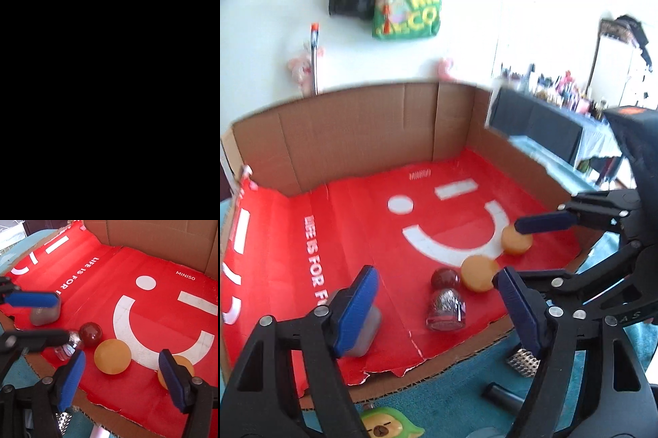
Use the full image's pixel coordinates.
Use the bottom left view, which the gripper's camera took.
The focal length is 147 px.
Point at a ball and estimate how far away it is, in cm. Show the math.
Position in the image: (90, 334)
Endpoints: (79, 338), (102, 332)
Size in the image = √((102 - 79)² + (338 - 332)²) = 24 px
Real size ≈ 2.6 cm
Distance from the camera = focal length × real size / size in the image = 147 × 2.6 / 24 = 15.9 cm
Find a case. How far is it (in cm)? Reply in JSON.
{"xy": [44, 313], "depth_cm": 17.9}
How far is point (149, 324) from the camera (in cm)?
18.0
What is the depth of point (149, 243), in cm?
25.1
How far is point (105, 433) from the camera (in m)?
0.102
